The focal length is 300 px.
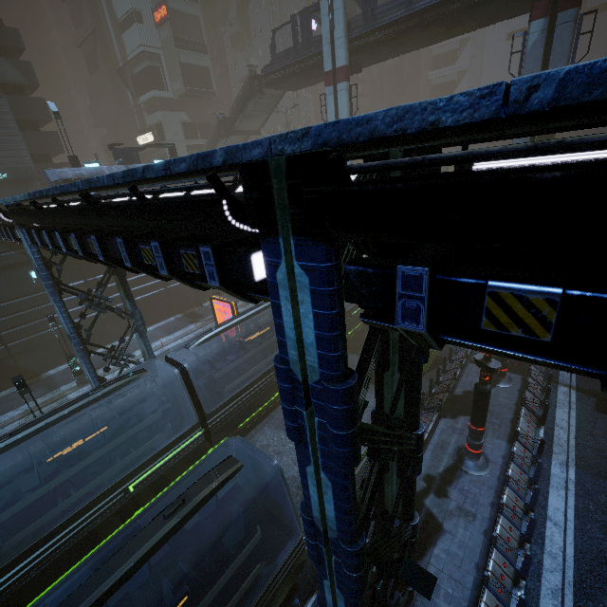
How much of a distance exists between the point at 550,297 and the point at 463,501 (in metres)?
12.9

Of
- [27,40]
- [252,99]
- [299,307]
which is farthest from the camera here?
[27,40]

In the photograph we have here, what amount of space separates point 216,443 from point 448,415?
1160cm

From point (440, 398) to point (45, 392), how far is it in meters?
25.3

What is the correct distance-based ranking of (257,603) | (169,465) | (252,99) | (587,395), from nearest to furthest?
(257,603) → (169,465) → (587,395) → (252,99)

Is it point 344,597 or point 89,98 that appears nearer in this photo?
point 344,597

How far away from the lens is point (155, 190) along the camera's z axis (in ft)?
12.9

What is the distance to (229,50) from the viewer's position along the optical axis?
5694 cm

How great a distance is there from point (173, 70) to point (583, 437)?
2299 inches

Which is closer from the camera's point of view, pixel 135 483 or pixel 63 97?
pixel 135 483

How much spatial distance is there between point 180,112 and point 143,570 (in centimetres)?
5532

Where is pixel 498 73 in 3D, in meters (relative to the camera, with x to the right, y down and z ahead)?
(43.35, -51.15, 67.50)

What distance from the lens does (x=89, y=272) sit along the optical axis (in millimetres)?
24562

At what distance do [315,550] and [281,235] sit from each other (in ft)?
18.2

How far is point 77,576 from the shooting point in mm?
6621

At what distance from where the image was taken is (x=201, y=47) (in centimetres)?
4478

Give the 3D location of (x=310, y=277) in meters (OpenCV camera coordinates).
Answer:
(0.07, -0.26, 2.99)

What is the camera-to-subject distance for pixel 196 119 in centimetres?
4884

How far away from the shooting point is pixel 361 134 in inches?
59.7

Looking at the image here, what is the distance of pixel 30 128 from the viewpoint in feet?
101

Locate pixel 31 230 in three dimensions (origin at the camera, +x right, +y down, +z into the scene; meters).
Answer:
(-9.18, -2.45, 10.25)

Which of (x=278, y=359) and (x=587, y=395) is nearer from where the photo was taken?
(x=278, y=359)

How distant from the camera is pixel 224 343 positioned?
1716cm
